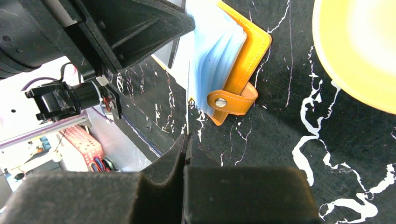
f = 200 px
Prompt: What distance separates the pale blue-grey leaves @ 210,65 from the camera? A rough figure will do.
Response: Approximately 166 mm

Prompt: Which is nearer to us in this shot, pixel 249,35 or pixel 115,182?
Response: Pixel 115,182

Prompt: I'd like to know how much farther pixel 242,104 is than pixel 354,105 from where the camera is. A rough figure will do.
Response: Approximately 42 mm

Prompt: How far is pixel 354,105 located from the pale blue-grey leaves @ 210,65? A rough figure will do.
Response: Approximately 102 mm

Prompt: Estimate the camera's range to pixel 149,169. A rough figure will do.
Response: Approximately 80 mm

